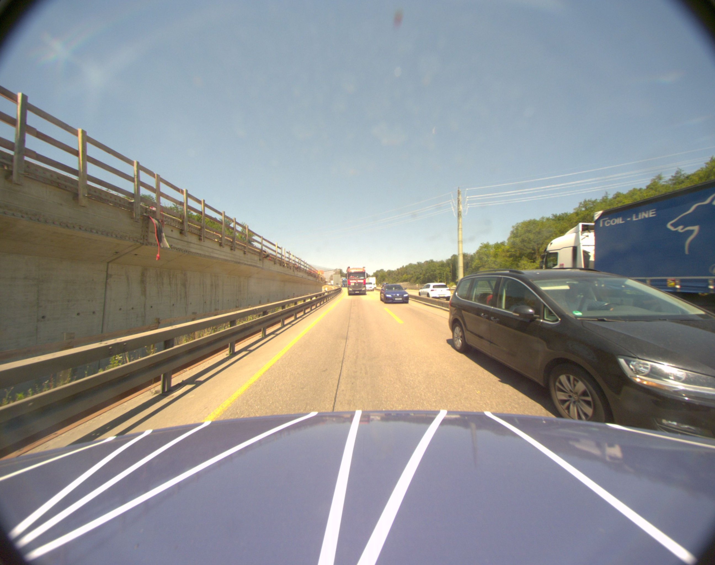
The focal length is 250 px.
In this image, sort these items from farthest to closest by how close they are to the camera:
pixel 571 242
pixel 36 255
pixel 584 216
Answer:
pixel 584 216
pixel 571 242
pixel 36 255

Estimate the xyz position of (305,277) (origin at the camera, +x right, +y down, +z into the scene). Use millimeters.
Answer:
(-7304, -1045, 34512)

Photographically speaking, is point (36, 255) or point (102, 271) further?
point (102, 271)

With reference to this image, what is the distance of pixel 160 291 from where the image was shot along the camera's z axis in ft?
31.5

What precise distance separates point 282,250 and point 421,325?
1582 centimetres

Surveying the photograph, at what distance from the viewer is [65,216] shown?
553cm

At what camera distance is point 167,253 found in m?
8.59

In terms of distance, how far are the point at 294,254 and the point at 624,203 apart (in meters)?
90.9

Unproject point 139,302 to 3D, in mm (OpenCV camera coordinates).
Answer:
(-7569, 599, 8678)

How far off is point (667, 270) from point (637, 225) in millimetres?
1675

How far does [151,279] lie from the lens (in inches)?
360

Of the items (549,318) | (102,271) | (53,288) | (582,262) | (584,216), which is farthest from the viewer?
(584,216)

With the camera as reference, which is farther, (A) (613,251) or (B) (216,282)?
(B) (216,282)

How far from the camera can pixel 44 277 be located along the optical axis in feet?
19.6

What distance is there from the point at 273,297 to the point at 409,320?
15944mm

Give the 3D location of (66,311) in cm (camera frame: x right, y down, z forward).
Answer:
(-754, 67, 649)

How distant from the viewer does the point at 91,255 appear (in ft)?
21.6

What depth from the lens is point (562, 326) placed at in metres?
3.18

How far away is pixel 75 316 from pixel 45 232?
2665mm

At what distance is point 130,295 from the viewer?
8.30 metres

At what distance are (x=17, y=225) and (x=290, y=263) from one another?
65.2 ft

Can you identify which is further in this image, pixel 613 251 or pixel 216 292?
pixel 216 292

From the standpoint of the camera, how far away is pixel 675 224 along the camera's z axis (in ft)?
23.1
